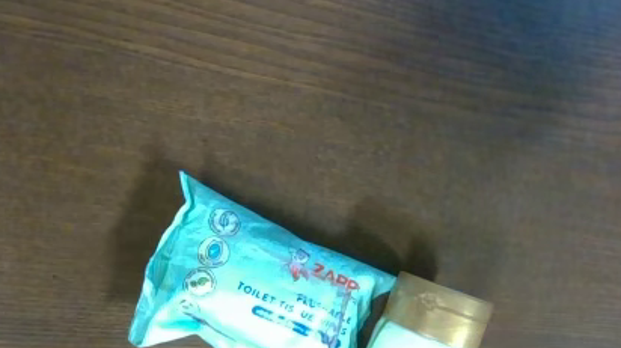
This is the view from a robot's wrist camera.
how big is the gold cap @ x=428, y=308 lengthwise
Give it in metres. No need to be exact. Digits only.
0.05

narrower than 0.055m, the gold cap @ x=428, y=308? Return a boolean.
true

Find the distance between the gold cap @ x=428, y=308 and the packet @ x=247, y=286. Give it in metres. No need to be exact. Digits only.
0.09

